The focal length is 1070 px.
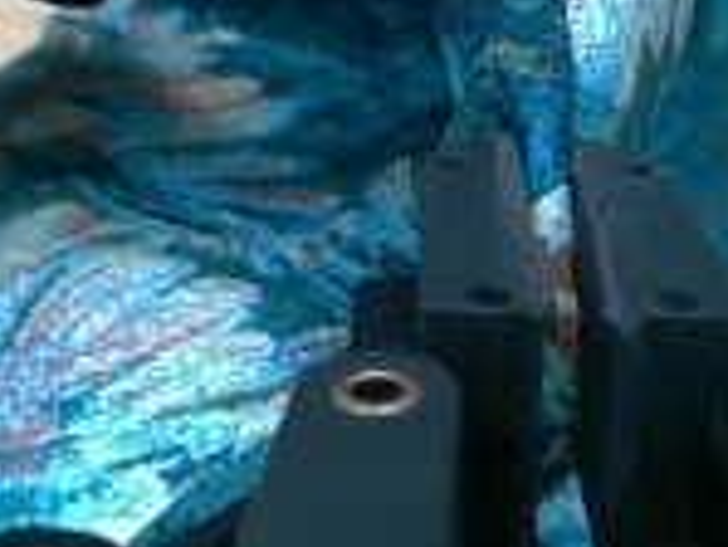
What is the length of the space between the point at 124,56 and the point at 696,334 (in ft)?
0.57

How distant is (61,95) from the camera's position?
215mm

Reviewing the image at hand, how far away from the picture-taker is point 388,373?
72 mm

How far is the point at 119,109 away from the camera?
0.21 metres

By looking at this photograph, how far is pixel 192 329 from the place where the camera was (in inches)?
6.57

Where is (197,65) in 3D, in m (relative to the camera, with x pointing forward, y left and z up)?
(0.219, 0.034, 0.043)

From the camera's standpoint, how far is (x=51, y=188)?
0.634 feet

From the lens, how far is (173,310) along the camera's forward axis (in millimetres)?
170

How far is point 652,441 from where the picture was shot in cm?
7.5

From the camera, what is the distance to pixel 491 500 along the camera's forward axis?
79 mm

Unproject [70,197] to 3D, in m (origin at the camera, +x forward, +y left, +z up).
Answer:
(0.192, 0.052, 0.014)

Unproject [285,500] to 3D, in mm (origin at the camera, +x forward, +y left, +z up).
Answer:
(61, 4, -12)

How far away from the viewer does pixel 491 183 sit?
93 millimetres
